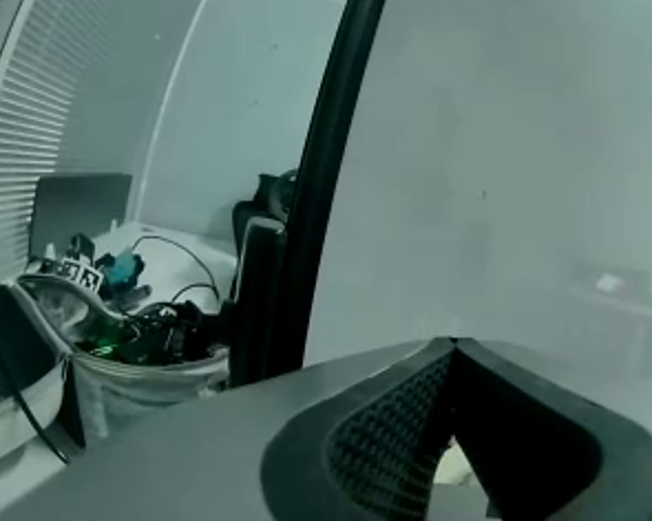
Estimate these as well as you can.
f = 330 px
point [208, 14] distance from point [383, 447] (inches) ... 86.5
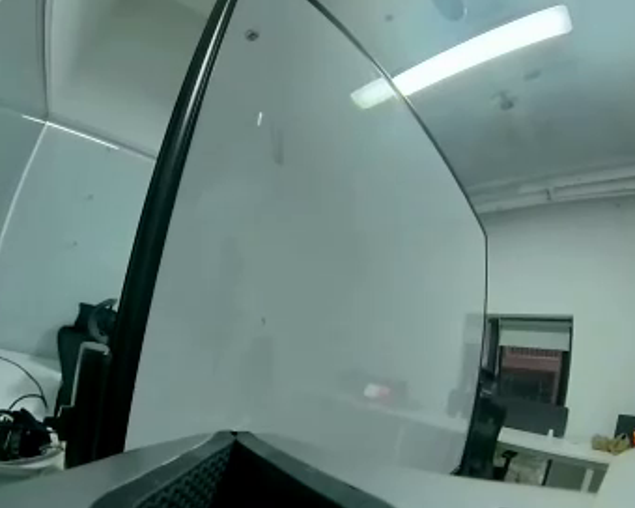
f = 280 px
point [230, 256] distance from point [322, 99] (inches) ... 10.2
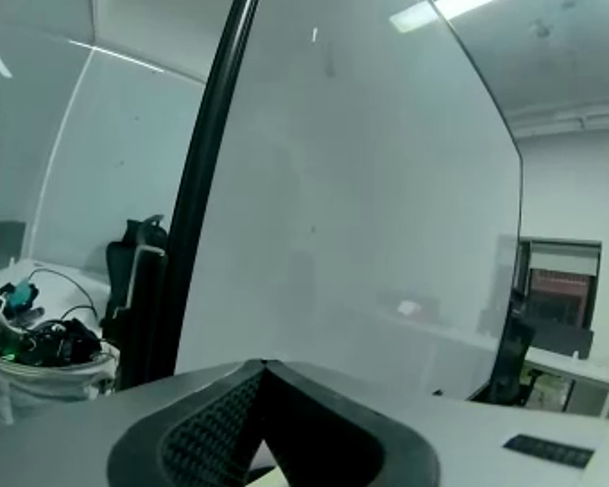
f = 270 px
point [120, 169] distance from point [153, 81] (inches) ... 27.9
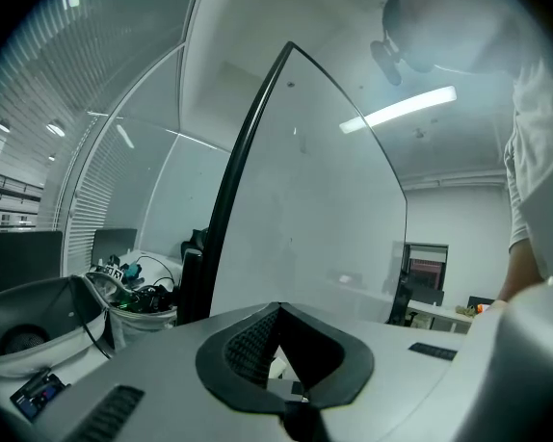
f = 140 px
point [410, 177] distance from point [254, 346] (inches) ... 135.8
